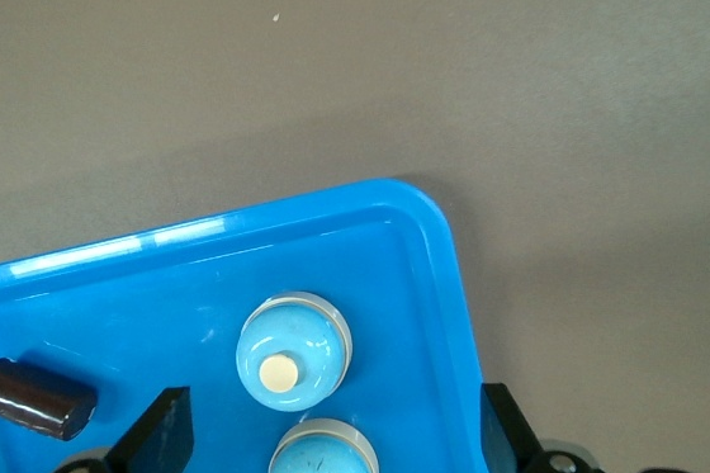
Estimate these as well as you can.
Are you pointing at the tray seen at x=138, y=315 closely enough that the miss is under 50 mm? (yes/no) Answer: no
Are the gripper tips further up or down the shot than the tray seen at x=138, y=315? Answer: In the shot, the gripper tips appear further down.
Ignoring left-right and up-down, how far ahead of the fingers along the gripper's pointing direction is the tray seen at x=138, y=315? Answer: The tray seen at x=138, y=315 is 13.3 cm ahead.
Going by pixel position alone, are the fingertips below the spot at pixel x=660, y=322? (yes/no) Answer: Yes.
